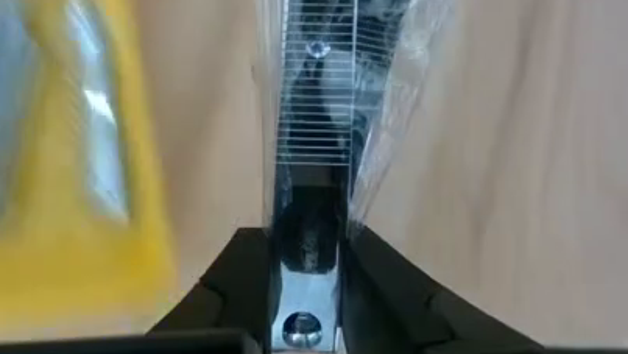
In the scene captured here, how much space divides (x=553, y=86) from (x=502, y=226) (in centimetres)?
5.6

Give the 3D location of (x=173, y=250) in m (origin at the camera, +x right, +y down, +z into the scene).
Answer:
(-0.051, 0.026, 0.179)

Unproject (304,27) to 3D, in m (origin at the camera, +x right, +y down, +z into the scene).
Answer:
(-0.002, -0.023, 0.078)

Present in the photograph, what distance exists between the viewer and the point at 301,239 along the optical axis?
0.09 meters

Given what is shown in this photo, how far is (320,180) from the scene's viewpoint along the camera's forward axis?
87 mm

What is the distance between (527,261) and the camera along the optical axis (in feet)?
0.65

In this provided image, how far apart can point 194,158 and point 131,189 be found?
2.5 cm

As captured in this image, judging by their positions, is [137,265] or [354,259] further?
[137,265]

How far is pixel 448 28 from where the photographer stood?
7.53 inches

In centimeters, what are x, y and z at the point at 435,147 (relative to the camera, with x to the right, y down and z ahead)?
(4.4, -1.1, 19.1)

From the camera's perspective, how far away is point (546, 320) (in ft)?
0.65

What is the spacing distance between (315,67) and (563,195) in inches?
5.99

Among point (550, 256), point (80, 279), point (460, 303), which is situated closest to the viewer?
point (460, 303)

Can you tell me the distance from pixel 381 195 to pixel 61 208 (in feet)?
0.38

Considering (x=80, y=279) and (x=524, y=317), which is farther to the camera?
(x=524, y=317)

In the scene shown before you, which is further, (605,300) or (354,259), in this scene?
(605,300)

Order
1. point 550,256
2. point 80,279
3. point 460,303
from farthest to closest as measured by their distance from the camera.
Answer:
1. point 550,256
2. point 80,279
3. point 460,303

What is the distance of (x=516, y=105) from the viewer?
196 mm

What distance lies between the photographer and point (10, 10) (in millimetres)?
168

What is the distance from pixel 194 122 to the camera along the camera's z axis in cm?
17.8

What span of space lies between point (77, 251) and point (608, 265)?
0.644 ft

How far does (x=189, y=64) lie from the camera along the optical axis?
0.582 ft

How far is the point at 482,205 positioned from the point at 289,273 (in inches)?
4.87
